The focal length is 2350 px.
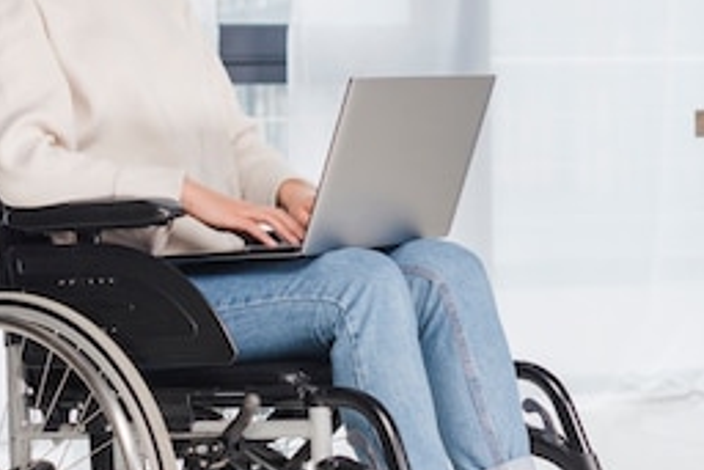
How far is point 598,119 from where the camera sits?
5690 millimetres

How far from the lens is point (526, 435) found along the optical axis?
2.58m

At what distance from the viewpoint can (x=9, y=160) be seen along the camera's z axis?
2.62m

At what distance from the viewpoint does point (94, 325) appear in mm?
2538

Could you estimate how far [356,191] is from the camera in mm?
2588

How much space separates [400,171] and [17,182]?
0.42m

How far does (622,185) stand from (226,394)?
3.28 meters

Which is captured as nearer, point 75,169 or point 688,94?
point 75,169

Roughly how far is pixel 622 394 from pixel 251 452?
320 cm

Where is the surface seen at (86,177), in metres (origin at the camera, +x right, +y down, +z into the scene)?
(-0.29, -0.06, 2.62)

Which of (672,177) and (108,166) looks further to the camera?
(672,177)

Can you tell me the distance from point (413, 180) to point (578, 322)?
3.09m

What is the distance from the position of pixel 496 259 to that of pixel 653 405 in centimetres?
51

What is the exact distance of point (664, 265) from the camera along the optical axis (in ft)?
18.9

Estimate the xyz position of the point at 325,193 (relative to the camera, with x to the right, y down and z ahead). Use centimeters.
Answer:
(-3, -4, 256)

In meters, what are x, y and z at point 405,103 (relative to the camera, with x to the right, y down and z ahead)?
(0.06, -0.15, 2.58)

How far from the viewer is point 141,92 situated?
110 inches

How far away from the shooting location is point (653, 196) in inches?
227

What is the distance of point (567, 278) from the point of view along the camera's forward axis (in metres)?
5.68

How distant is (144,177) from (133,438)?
1.12 ft

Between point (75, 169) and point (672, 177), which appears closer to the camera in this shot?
point (75, 169)
